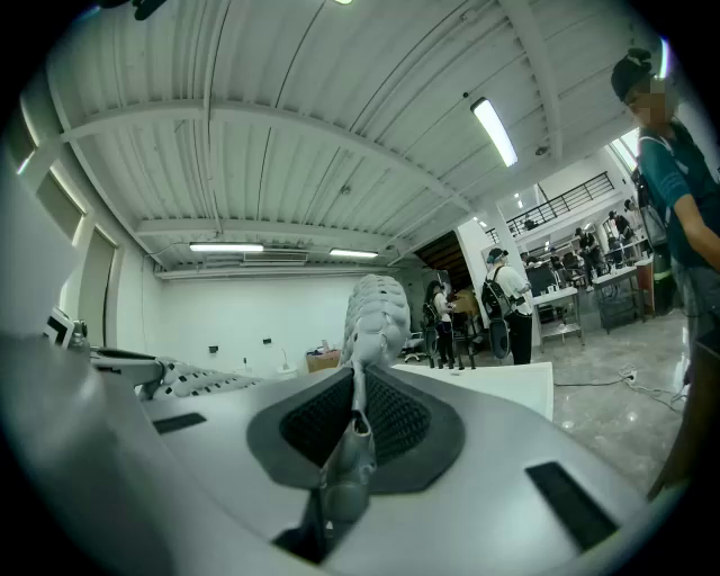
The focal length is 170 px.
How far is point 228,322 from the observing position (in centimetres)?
307.7

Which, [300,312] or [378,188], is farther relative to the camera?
[300,312]

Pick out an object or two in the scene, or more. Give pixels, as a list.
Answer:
- mat [377, 321]

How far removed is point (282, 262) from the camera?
11.374 ft

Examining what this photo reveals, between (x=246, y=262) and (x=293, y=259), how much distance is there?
3.105 feet

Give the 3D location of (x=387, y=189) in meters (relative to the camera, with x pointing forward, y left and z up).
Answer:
(2.353, -0.443, 1.419)

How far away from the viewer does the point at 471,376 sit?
3.468ft

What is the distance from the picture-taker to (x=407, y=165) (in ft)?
5.796

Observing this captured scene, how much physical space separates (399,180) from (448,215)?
1765 millimetres

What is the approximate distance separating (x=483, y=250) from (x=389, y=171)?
363.9cm

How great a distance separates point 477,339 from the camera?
2888mm

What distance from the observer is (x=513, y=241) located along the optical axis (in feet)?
7.757

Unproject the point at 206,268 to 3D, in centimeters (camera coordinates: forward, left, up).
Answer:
(272.7, 304.6, 30.1)

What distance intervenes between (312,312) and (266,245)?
6.379 feet

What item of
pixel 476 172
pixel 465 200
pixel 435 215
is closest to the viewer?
pixel 476 172

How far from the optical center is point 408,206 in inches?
112.84

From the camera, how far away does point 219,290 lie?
3134 millimetres

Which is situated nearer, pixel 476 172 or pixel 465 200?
pixel 476 172
